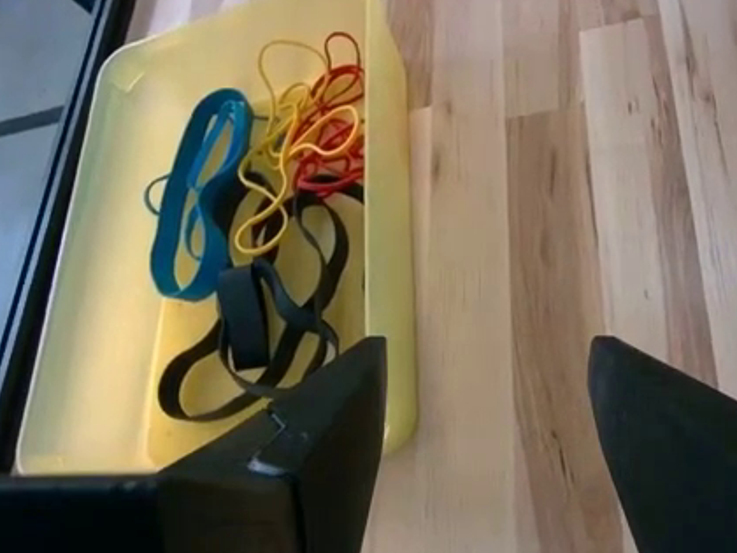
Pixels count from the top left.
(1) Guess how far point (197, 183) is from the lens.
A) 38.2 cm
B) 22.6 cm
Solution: A) 38.2 cm
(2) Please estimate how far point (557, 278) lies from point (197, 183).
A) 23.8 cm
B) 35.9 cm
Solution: A) 23.8 cm
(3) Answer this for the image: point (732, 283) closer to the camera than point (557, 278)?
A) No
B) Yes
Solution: B) Yes
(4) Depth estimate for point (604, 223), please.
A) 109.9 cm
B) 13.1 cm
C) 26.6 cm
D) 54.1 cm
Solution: C) 26.6 cm
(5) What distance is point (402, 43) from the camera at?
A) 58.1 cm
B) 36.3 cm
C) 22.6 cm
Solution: B) 36.3 cm
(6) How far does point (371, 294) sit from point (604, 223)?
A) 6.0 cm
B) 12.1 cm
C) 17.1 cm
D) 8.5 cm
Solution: B) 12.1 cm
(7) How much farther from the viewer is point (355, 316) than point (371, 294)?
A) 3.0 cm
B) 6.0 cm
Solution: B) 6.0 cm
